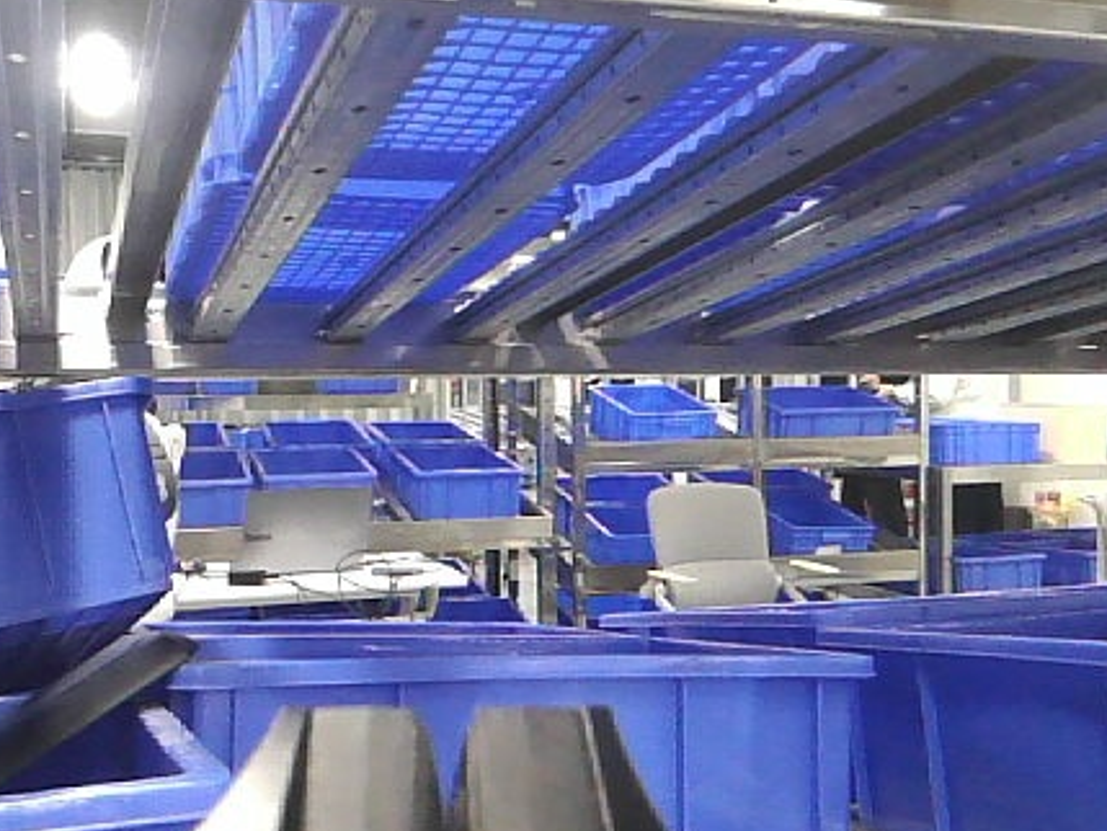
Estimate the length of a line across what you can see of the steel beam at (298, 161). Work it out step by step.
Actual size ≈ 4.9 cm
Opposite edges: (274, 145), (336, 188)
Size in pixels = √((336 − 274)² + (188 − 145)²) = 75 px
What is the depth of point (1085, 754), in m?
0.826
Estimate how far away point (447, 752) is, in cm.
84.4
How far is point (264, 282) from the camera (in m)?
1.084
